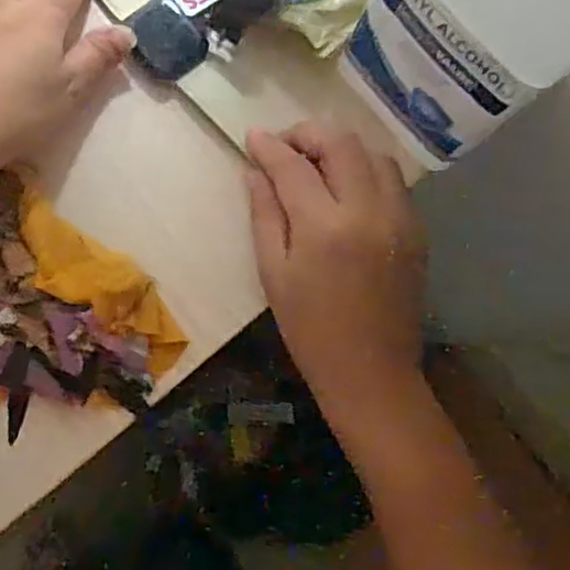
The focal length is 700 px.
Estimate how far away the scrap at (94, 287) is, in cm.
33.7
